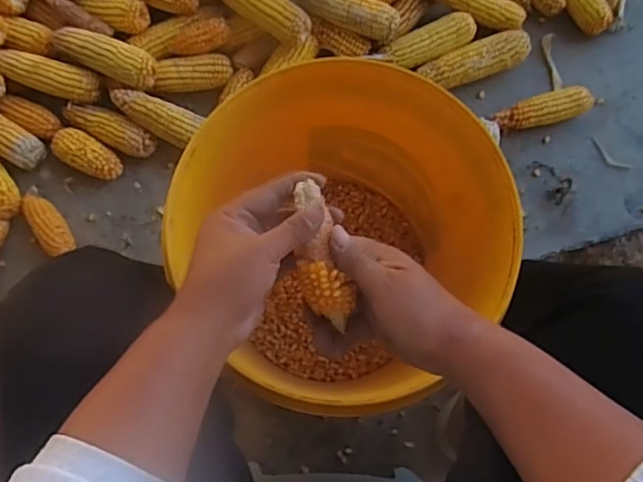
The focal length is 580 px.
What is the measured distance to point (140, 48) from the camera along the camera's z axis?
0.83 m

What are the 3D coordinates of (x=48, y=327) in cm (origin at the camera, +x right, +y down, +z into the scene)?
(-18.3, 5.8, 39.0)

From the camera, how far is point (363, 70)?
1.722 ft

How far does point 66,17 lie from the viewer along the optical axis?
2.786ft

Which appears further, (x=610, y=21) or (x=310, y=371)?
(x=610, y=21)

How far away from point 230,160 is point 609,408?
39.1 centimetres

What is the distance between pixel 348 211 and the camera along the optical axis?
2.512ft

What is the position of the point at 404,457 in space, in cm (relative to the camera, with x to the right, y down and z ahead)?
(11.5, 30.0, 79.5)

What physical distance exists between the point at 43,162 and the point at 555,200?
753mm

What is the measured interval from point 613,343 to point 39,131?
77.7 cm

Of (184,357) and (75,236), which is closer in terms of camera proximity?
(184,357)

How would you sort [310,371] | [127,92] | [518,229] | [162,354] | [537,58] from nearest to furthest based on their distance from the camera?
[162,354] < [518,229] < [310,371] < [127,92] < [537,58]

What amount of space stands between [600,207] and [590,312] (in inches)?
19.26

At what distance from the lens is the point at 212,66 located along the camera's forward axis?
33.31 inches

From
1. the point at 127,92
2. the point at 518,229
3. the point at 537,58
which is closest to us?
the point at 518,229

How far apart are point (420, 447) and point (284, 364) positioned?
233 mm

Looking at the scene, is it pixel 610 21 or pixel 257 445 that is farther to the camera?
pixel 610 21

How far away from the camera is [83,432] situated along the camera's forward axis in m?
0.32

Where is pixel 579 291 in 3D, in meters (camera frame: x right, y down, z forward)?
(0.192, 0.038, 0.424)

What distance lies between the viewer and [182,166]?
49.0 centimetres

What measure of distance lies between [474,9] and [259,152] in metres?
0.48

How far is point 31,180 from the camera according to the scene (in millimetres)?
851

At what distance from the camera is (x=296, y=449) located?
79.6cm
